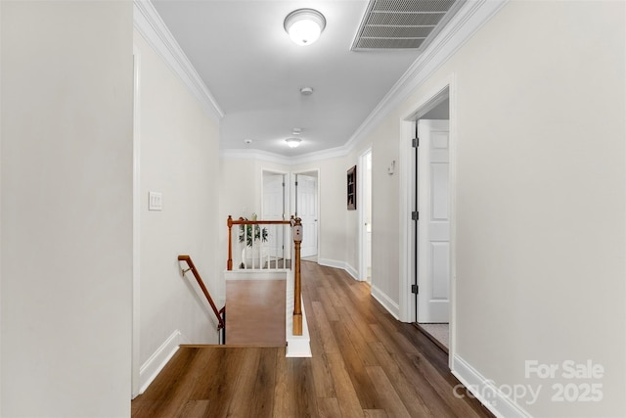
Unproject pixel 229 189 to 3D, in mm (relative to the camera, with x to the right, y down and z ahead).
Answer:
(-1716, -401, 6000)

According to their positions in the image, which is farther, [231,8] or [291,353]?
[291,353]

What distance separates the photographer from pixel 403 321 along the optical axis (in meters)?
3.03

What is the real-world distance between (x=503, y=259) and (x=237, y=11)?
7.32ft

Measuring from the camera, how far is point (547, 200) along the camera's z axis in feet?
4.50

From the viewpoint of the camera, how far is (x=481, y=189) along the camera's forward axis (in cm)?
184

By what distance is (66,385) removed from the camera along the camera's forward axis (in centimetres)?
46

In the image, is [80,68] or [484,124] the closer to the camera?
[80,68]

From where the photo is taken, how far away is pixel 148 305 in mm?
1946

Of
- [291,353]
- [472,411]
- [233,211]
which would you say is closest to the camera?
[472,411]

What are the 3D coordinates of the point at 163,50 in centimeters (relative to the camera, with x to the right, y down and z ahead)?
(-111, -118, 218)

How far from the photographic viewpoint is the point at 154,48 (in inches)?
80.8

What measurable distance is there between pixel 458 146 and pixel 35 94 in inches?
87.1

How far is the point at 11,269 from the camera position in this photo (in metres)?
0.37

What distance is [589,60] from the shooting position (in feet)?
3.90

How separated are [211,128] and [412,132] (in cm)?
232

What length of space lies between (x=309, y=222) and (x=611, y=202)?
6.17m

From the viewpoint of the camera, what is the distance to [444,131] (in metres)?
3.03

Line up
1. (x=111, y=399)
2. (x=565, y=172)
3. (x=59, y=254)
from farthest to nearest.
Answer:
(x=565, y=172) → (x=111, y=399) → (x=59, y=254)

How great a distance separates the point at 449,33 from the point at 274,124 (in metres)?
2.77

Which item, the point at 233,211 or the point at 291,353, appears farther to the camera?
the point at 233,211

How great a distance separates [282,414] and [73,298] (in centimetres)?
153

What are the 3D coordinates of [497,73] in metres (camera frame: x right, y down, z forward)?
(1.07, -0.78, 1.70)
